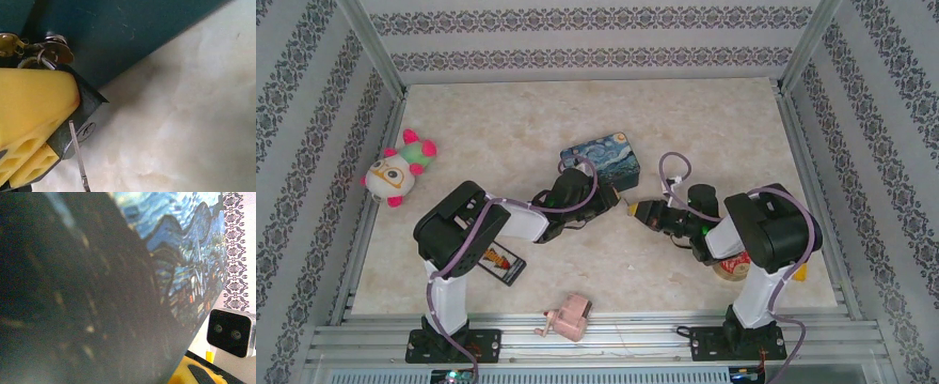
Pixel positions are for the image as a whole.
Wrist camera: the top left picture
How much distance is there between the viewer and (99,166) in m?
0.171

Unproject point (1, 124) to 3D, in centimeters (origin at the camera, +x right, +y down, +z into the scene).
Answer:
(-4.1, 0.9, 8.8)

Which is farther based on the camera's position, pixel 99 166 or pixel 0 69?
pixel 99 166

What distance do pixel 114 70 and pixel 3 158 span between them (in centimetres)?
8.2

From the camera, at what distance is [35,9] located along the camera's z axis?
9.6 centimetres

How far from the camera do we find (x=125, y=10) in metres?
0.106

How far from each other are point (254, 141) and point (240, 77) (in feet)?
0.074

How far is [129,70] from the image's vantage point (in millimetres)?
163

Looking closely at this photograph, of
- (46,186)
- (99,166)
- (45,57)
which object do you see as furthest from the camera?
(46,186)

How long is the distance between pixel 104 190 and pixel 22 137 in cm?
8.4

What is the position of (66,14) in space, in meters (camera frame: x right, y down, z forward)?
(-0.022, -0.029, 0.103)

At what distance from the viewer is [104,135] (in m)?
0.173

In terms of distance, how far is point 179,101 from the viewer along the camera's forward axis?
4.96 inches

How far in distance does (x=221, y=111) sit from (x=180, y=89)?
0.024 metres

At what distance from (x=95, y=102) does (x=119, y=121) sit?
1.96 inches

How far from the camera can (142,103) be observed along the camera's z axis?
147 millimetres

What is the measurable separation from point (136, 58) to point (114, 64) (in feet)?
0.039

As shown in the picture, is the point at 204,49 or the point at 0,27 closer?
the point at 0,27

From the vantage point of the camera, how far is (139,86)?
0.152m

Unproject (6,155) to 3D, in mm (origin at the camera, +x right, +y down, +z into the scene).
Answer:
(-41, 20, 93)

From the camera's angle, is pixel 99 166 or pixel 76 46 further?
pixel 99 166

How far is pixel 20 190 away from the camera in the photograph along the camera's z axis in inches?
6.63

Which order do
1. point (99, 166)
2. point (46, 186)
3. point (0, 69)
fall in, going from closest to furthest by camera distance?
1. point (0, 69)
2. point (99, 166)
3. point (46, 186)
